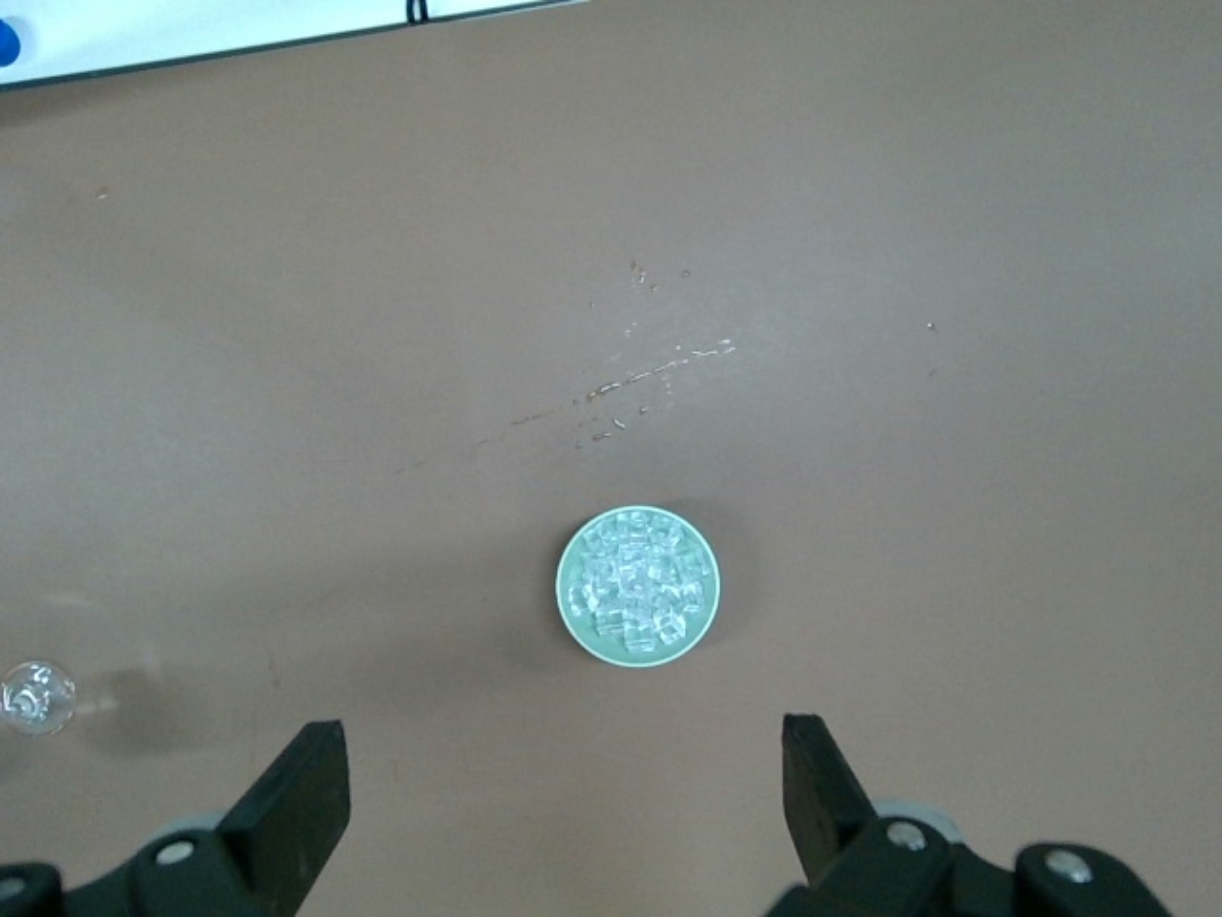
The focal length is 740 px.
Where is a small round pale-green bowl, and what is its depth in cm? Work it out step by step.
Location: (638, 585)
Opposite edges: (556, 587), (720, 587)
Size in pixels = 720 - 556 = 164 px
True size ≈ 13.5 cm
Distance from the camera = focal length · true size / size in pixels = 740 · 13.5 / 164 = 60.9 cm
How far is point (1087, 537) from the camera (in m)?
0.66
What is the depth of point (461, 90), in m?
0.64
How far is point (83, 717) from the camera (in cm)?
66.9
